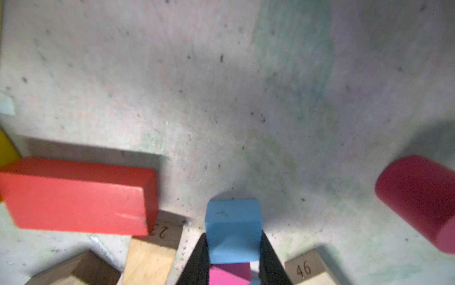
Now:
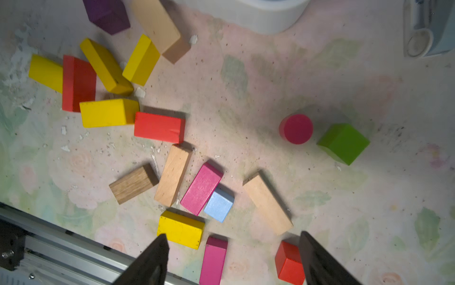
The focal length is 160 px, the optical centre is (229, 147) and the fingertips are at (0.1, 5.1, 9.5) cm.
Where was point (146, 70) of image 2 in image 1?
out of view
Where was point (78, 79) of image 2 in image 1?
out of view
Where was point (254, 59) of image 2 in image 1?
out of view
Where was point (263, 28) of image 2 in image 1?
out of view
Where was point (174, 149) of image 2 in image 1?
[140, 246]
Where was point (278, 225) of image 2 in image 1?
out of view
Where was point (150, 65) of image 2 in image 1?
out of view
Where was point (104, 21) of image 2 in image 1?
out of view
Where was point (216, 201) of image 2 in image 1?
out of view
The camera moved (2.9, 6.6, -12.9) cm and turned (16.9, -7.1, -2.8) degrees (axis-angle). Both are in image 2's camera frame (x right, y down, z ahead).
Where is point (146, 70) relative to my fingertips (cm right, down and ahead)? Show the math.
In image 1: out of view, so can't triangulate
Depth by eye ≈ 19.6 cm
Right of the camera ≈ -10.3 cm
Down from the camera ≈ -8.8 cm
Offset = (right, down, depth) − fingertips = (-10.3, -8.8, 19.6) − (0.1, 5.1, 9.5) = (-10.4, -13.9, 10.1) cm
Between the fingers? no
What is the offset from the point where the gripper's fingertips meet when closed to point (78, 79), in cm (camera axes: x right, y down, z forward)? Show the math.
In image 1: out of view, so can't triangulate
Depth by eye ≈ 19.3 cm
Right of the camera ≈ -18.3 cm
Down from the camera ≈ -7.7 cm
Offset = (right, down, depth) − fingertips = (-18.3, -7.7, 19.3) − (0.1, 5.1, 9.5) = (-18.4, -12.8, 9.8) cm
Between the fingers? no
